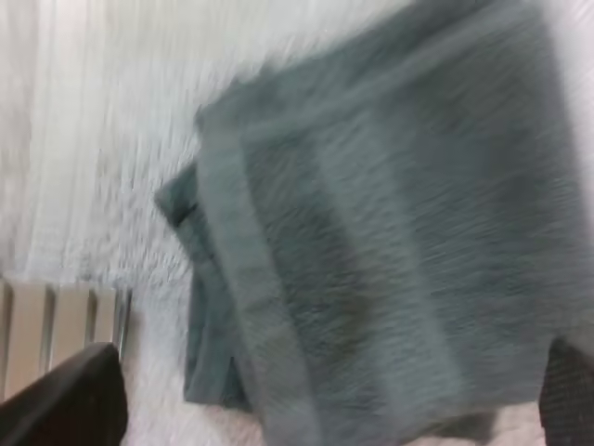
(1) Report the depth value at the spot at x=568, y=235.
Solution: I'd estimate 0.214 m.
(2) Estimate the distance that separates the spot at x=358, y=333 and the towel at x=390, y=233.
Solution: About 0.040 m.
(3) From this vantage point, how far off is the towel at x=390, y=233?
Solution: Around 0.215 m.
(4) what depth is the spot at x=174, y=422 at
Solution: Maybe 0.260 m.
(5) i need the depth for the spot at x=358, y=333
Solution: Roughly 0.216 m.
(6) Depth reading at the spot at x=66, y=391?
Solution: It's about 0.074 m away.
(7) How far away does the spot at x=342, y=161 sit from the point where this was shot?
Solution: It's 0.216 m away.
